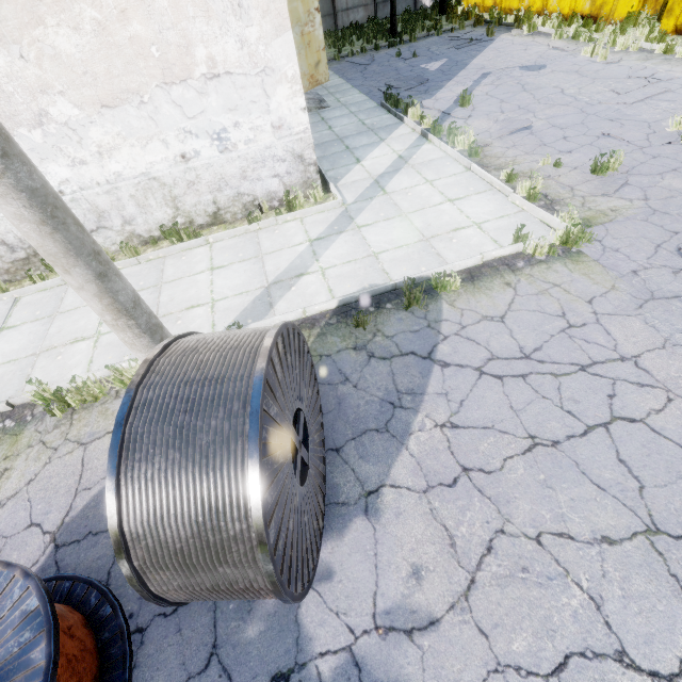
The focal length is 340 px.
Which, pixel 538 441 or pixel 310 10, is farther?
pixel 310 10

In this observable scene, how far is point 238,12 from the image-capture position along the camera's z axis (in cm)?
547

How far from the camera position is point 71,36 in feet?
17.0

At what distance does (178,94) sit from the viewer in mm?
5980

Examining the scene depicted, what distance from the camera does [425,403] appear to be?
4.10 metres

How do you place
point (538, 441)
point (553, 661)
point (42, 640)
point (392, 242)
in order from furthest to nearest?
point (392, 242) → point (538, 441) → point (553, 661) → point (42, 640)

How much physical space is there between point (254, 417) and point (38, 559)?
3664mm

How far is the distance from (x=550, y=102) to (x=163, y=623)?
13.6 m

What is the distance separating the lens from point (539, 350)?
4.36m

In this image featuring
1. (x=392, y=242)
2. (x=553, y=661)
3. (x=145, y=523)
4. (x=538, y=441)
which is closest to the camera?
(x=145, y=523)

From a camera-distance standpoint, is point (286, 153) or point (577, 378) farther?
point (286, 153)

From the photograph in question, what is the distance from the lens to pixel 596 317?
456 cm

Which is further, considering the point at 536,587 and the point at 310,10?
the point at 310,10

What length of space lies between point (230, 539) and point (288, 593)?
56cm

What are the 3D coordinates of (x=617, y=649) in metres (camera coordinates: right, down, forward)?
(2.07, 2.31, 2.55)

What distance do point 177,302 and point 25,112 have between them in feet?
12.6

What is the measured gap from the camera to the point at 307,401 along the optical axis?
3.24 meters

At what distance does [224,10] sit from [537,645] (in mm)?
8758

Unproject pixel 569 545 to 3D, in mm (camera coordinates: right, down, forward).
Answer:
(2012, 1796, 3002)

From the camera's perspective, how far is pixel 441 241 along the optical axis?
616cm

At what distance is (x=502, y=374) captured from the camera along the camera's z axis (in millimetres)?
4203

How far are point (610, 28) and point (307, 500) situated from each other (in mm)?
19585

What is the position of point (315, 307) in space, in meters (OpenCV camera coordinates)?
(-0.39, -0.52, 5.30)
